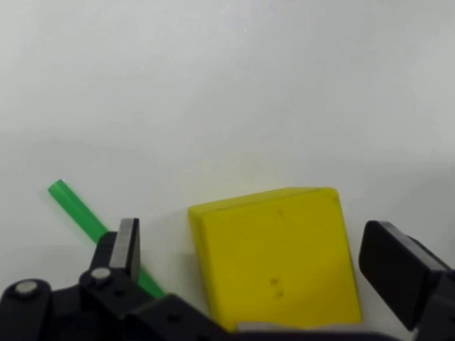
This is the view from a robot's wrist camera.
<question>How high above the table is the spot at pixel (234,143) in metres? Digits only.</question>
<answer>0.000</answer>
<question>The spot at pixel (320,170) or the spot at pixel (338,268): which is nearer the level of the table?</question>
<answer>spot at pixel (320,170)</answer>
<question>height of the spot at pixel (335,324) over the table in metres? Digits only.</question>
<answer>0.051</answer>
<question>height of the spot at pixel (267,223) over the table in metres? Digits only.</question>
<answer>0.050</answer>
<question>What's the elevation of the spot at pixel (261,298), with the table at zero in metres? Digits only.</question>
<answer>0.050</answer>
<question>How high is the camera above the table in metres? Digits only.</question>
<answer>0.203</answer>
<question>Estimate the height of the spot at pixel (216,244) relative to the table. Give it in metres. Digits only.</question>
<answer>0.049</answer>
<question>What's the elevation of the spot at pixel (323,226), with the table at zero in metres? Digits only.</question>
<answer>0.051</answer>
